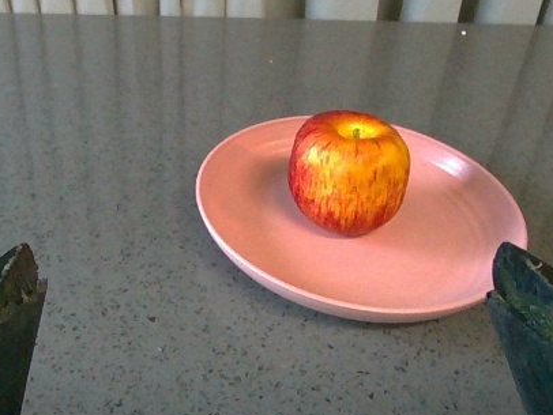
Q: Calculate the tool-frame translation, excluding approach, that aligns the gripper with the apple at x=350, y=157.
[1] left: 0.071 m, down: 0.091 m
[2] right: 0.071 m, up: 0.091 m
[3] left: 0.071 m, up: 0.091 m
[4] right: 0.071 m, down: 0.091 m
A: 4
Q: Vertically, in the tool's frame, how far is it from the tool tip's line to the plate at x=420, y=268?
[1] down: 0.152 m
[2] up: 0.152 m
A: 1
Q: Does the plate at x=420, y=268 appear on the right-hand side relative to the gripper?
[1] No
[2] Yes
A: 2
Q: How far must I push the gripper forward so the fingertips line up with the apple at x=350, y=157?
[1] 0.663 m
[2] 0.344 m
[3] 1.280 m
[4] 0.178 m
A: 4
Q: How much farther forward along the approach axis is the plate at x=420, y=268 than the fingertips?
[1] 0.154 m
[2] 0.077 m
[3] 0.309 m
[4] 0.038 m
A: 1
